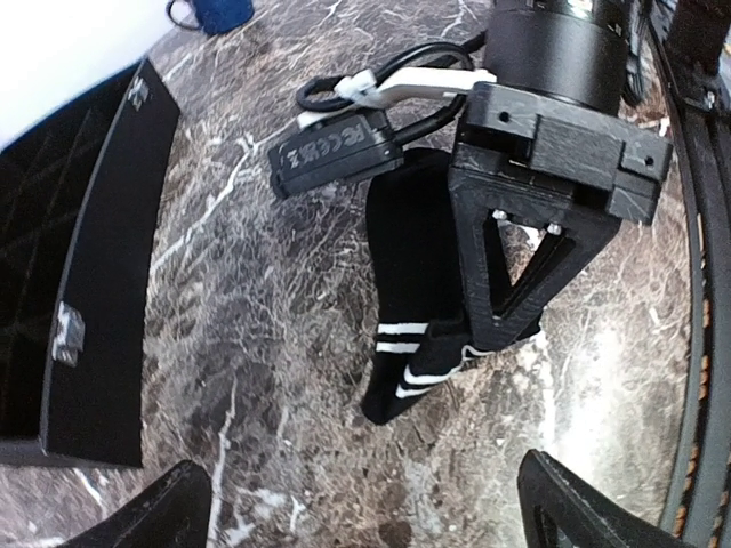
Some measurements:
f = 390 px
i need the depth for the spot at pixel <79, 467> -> 7.4 in
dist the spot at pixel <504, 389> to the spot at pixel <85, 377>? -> 8.7 in
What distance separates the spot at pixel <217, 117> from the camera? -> 13.5 in
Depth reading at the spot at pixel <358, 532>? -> 6.3 in
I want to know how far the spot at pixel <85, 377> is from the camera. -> 6.8 in
